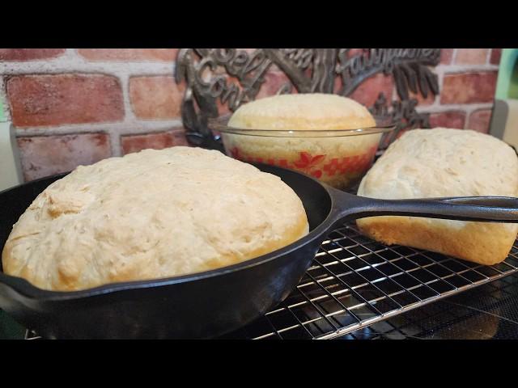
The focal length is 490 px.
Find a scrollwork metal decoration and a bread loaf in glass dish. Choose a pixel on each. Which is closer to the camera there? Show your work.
Scrollwork metal decoration: pixel (303, 75), depth ≈ 70.5 cm
Bread loaf in glass dish: pixel (306, 135), depth ≈ 53.8 cm
Comparison: 53.8 < 70.5
Answer: bread loaf in glass dish
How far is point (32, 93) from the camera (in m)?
0.551
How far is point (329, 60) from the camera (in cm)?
71.2
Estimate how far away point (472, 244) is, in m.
0.469
